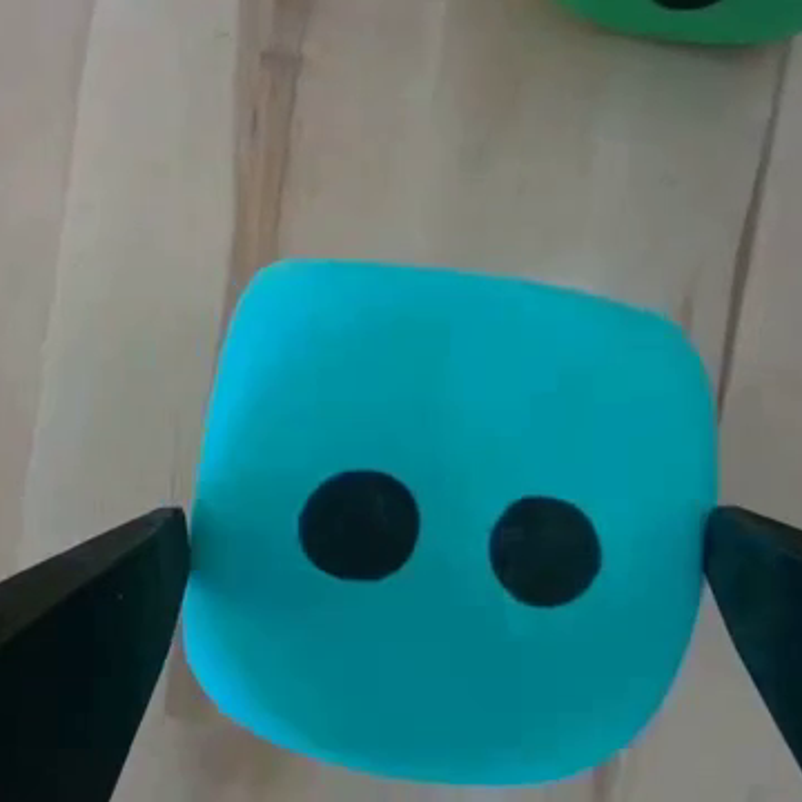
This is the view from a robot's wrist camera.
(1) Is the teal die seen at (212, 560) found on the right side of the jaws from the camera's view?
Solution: nope
